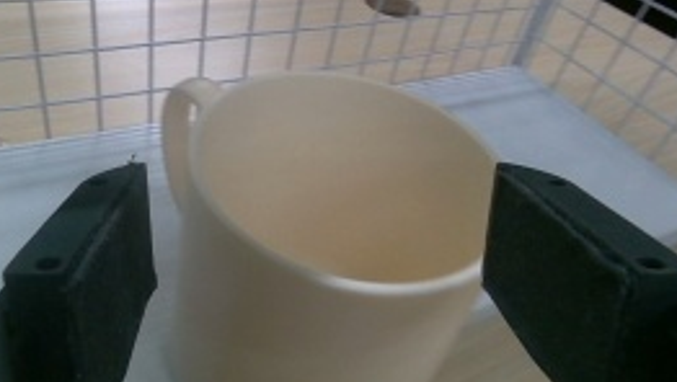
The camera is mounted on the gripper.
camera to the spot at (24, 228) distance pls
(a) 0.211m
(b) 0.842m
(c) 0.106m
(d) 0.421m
(a) 0.211m
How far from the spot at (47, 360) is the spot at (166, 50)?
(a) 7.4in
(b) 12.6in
(b) 12.6in
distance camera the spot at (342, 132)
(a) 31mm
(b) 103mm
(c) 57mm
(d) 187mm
(d) 187mm
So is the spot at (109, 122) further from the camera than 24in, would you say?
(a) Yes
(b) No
(b) No
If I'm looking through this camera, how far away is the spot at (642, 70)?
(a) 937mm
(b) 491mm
(b) 491mm
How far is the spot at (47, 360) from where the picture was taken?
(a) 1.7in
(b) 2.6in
(b) 2.6in
